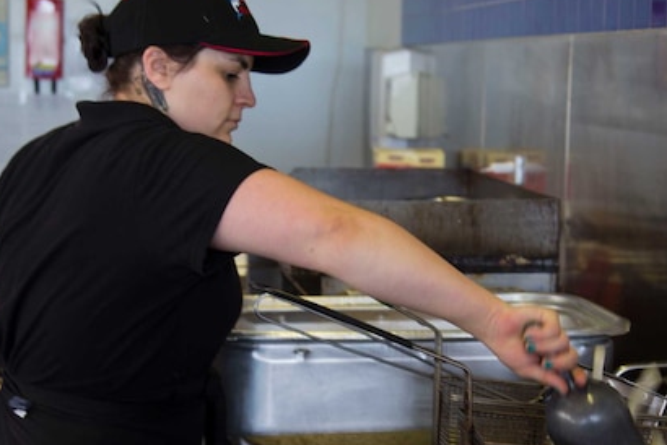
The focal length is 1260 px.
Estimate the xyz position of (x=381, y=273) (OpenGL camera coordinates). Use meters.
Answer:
(0.06, -0.06, -1.53)

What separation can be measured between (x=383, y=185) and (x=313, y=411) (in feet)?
4.20

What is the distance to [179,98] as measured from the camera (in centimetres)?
183

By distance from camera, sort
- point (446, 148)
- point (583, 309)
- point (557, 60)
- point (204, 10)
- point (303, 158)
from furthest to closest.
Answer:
1. point (303, 158)
2. point (446, 148)
3. point (557, 60)
4. point (583, 309)
5. point (204, 10)

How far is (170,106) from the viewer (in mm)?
1833

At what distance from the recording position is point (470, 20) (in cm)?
401

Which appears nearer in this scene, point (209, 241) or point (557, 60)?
point (209, 241)

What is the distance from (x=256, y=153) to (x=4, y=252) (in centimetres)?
398

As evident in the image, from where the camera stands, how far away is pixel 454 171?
3.35m

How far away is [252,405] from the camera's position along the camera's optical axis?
2.07 metres

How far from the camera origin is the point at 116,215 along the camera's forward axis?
166cm

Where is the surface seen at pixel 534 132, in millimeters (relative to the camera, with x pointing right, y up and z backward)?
(525, 236, -3358)

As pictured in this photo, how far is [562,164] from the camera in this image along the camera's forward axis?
3.17m

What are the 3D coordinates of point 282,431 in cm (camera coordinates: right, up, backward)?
(-8, -34, -207)

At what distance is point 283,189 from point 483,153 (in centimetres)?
231

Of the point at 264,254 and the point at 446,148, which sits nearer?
the point at 264,254

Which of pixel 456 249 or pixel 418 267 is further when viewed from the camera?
pixel 456 249

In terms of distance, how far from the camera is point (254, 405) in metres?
2.06

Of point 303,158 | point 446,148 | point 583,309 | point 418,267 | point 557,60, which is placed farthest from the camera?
point 303,158

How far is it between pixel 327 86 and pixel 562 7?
2639mm

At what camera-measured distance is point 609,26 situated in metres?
2.88

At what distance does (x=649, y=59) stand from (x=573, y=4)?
55cm

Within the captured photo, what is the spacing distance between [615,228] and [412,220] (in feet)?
1.61
